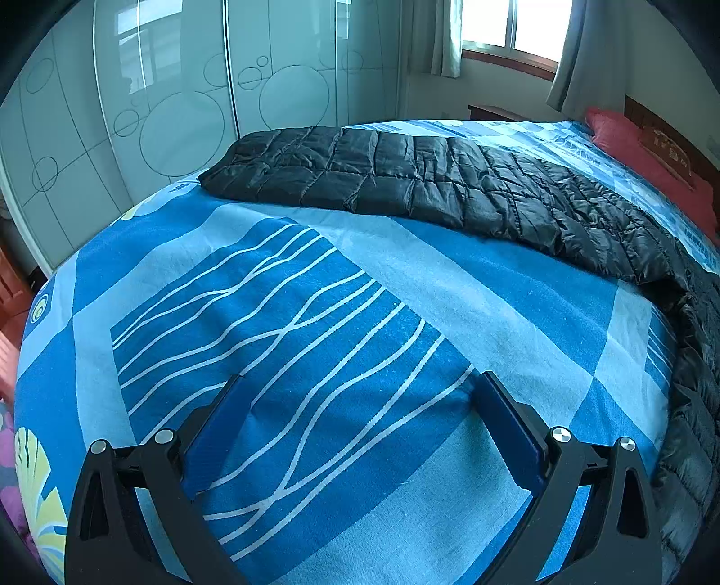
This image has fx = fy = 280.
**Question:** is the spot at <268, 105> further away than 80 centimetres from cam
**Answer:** Yes.

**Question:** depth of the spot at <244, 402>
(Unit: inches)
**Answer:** 3.7 inches.

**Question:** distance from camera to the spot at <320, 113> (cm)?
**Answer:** 153.4 centimetres.

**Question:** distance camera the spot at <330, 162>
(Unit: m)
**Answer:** 0.197 metres.

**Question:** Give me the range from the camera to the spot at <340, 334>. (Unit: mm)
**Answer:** 115 millimetres.

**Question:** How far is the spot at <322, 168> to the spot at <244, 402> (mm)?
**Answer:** 169 millimetres.

